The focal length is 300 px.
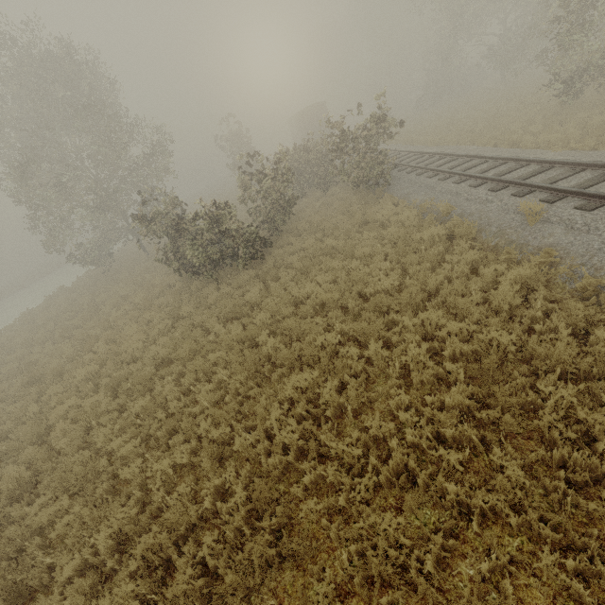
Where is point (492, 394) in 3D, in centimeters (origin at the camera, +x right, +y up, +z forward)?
(300, -146, 479)

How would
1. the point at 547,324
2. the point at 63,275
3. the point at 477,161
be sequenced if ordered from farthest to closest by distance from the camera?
the point at 63,275 → the point at 477,161 → the point at 547,324

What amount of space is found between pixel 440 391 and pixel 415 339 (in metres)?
1.26

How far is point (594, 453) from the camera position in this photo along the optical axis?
12.9 feet

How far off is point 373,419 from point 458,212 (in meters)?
7.89

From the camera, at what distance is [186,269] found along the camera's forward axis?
14.4m

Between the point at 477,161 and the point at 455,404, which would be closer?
the point at 455,404

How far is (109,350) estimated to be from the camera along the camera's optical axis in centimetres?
1125

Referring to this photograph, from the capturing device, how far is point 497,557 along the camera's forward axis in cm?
350

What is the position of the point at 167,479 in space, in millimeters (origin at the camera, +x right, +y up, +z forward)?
(-2677, -3522, 6012)

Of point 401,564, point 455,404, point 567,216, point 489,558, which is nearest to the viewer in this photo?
point 489,558

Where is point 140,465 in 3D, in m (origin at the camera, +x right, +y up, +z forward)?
(-3.34, -3.36, 6.24)

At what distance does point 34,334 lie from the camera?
61.2ft

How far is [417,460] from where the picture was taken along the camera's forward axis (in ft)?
15.6

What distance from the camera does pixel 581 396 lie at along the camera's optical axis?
4473mm

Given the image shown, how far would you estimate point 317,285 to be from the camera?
10109 mm

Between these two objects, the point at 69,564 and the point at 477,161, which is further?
the point at 477,161

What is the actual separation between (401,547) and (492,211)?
362 inches

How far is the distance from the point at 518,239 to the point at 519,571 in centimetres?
699

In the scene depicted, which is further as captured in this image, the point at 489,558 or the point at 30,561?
the point at 30,561

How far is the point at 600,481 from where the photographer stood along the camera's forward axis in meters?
3.76
